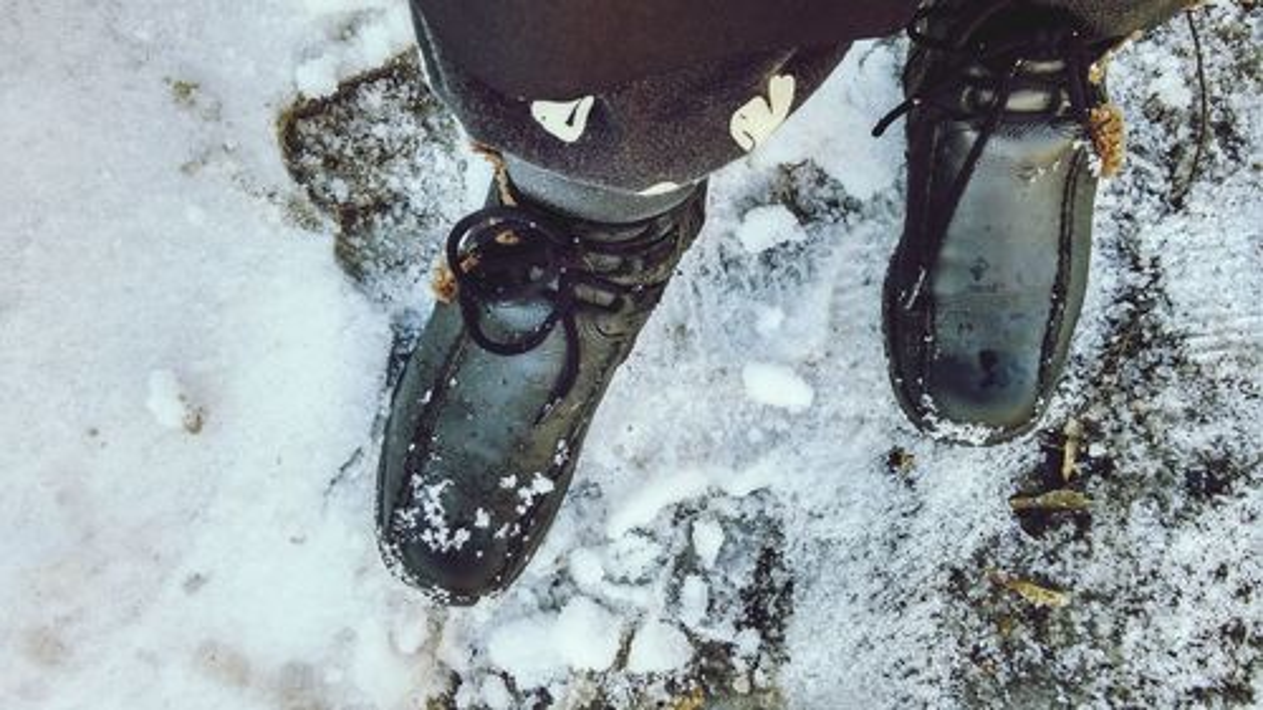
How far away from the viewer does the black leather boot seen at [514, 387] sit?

34.8 inches

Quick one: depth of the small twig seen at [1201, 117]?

39.7 inches

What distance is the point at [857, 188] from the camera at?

39.4 inches

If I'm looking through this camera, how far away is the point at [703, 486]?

39.0 inches

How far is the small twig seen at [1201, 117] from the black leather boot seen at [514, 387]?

16.7 inches

